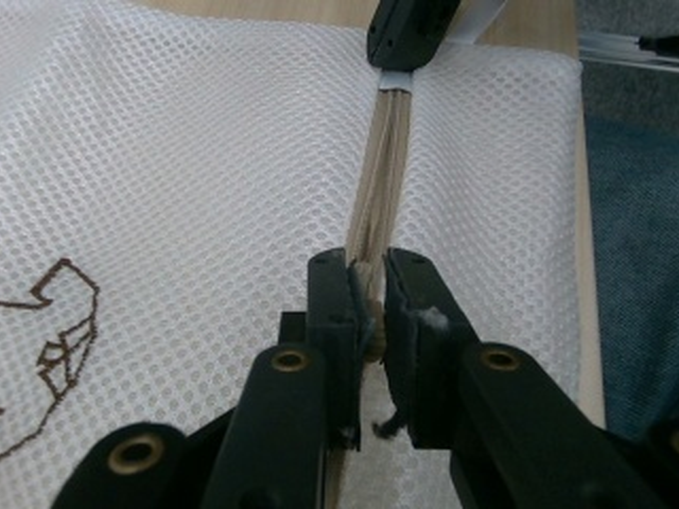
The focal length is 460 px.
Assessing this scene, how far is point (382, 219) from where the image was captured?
15.0 cm

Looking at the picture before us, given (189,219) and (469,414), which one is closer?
(469,414)

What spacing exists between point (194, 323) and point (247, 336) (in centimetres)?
1.7

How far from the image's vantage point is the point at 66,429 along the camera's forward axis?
0.126 meters

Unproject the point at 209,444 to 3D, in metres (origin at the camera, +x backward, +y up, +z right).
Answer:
(-0.064, -0.027, -0.018)

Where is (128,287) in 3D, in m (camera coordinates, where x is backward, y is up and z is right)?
(-0.146, -0.011, -0.068)

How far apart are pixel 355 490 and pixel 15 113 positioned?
17.9 cm

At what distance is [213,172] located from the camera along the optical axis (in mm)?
166

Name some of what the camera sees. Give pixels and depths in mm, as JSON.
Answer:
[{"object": "zipper", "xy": [382, 191], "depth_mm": 156}, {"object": "brown outline drawing", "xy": [9, 361], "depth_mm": 135}]

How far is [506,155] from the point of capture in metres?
0.161

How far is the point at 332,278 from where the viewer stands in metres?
0.092

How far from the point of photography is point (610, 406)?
0.222 metres

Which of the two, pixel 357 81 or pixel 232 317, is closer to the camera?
pixel 232 317

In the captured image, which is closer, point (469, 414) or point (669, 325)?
point (469, 414)

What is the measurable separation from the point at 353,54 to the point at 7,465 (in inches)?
7.10

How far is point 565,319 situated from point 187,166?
13.5 cm

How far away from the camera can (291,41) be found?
0.191 m

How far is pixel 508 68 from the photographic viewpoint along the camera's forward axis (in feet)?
0.581
